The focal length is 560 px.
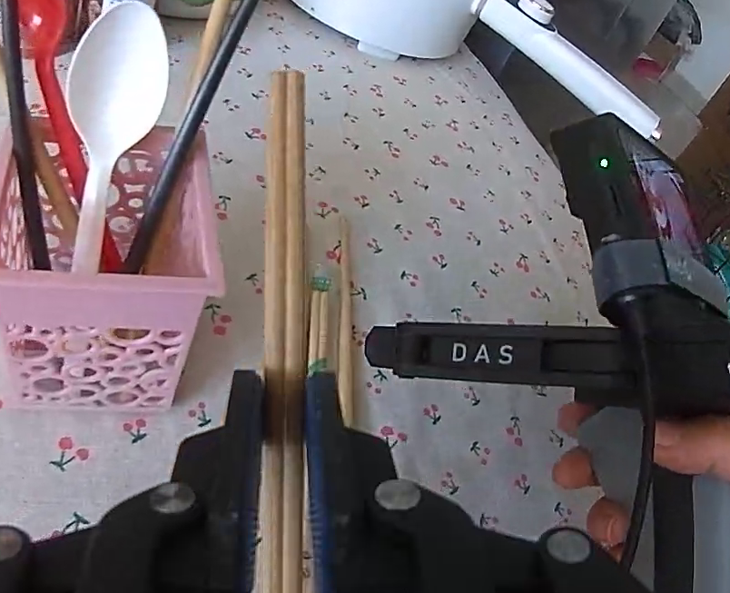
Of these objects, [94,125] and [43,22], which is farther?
[94,125]

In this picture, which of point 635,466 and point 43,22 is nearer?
point 43,22

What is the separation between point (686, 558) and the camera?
0.158m

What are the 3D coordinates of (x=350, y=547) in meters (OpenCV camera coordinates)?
(-0.001, 0.036, 0.075)

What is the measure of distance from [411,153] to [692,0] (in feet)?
8.609

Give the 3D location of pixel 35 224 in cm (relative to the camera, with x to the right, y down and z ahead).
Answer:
(-11.5, -2.4, 17.1)

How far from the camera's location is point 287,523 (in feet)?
0.404

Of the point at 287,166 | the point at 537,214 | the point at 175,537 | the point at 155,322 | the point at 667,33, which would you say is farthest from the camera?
the point at 667,33

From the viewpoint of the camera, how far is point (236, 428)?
97 millimetres

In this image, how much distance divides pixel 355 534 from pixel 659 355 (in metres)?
0.127

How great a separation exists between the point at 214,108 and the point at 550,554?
36.1 cm

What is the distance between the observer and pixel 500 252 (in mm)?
400

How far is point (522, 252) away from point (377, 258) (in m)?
0.132

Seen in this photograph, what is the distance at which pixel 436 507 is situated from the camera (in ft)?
0.264

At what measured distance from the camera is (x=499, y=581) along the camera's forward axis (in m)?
0.072

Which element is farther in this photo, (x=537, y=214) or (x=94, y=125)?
(x=537, y=214)

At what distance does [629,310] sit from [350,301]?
16.9 cm

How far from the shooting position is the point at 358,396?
0.280 m

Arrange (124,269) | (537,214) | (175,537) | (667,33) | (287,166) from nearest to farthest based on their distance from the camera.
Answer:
(175,537) < (287,166) < (124,269) < (537,214) < (667,33)

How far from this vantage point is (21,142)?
6.11 inches

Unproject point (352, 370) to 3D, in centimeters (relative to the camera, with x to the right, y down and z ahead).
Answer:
(-0.6, 3.8, 28.7)

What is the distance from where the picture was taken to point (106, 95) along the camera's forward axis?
0.168 m
